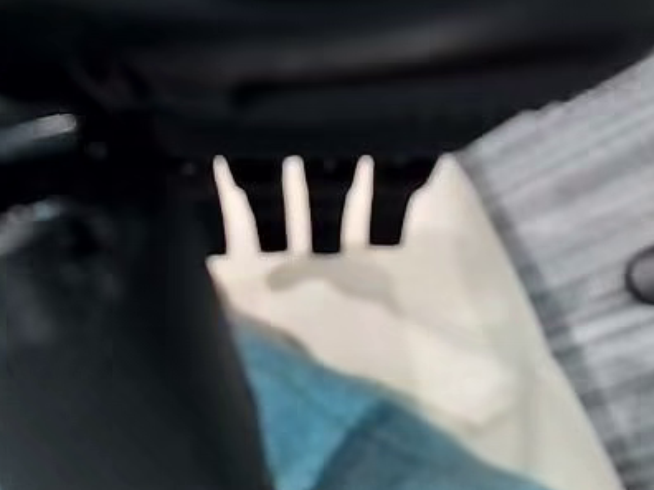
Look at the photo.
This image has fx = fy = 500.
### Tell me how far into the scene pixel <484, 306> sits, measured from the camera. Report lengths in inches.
10.1

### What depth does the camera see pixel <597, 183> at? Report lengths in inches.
24.6

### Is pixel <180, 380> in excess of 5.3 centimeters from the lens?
yes

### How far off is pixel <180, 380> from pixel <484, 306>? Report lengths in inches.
8.3

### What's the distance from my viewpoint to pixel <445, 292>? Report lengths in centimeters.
24.7

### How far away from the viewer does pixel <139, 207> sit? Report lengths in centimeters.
6.7

